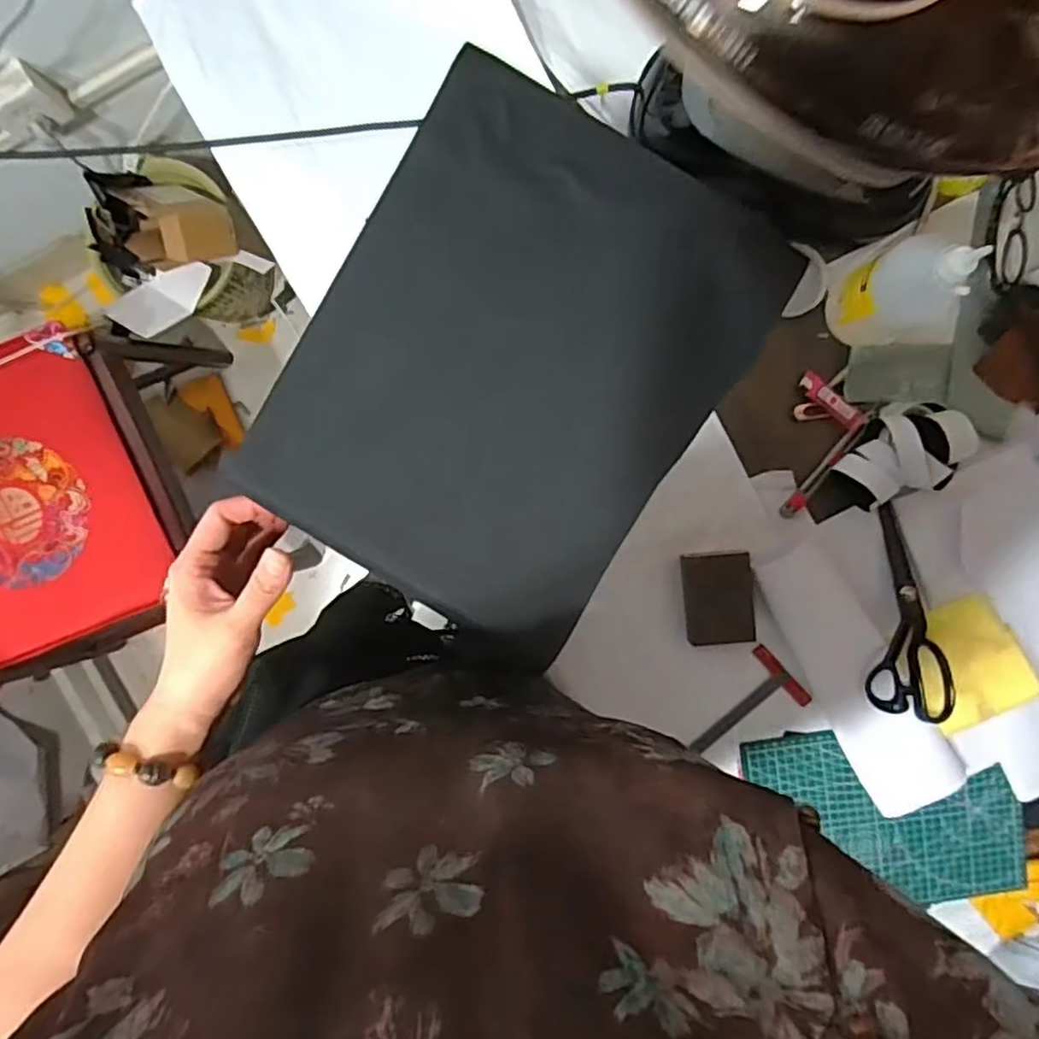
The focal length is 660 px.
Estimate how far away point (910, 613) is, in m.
0.69
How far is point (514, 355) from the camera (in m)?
0.35
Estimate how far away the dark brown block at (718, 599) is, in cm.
72.0
